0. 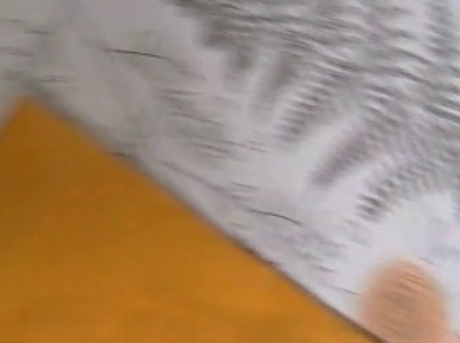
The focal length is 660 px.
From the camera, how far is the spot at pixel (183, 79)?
approx. 20.3 centimeters
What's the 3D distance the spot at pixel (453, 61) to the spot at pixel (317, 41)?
approx. 6.1 centimeters
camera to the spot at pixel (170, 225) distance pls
approx. 18.6 centimeters
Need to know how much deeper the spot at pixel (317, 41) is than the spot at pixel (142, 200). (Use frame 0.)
approx. 4.7 centimeters
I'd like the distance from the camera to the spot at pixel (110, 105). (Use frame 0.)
approx. 19.0 centimeters
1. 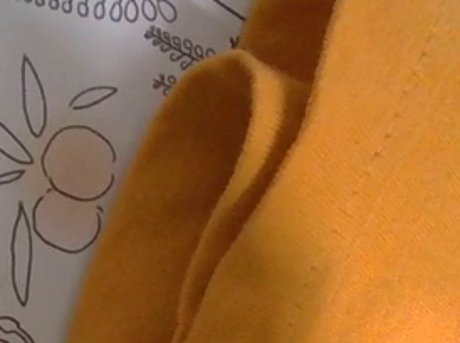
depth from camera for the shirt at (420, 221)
approx. 9.9 centimeters
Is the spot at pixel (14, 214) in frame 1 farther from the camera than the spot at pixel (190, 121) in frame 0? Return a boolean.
false
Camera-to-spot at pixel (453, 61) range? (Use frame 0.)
approx. 26.0 centimeters
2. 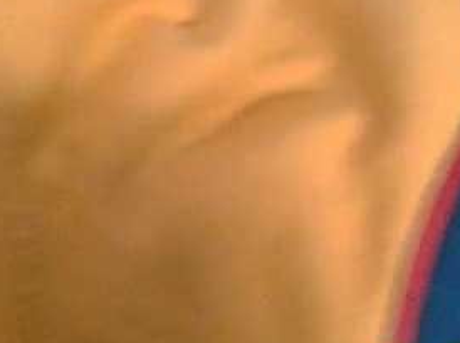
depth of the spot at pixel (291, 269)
approx. 11.7 centimeters
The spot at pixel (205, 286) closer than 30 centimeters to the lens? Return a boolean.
true
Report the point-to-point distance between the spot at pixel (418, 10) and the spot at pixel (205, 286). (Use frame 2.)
approx. 7.0 centimeters
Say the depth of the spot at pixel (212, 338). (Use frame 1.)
approx. 7.9 centimeters
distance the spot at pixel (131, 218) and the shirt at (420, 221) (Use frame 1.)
approx. 4.2 centimeters
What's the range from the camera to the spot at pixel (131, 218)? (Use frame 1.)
approx. 8.8 centimeters
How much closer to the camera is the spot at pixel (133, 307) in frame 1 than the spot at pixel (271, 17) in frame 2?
5.7 centimeters
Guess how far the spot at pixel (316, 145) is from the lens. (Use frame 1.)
approx. 8.2 centimeters
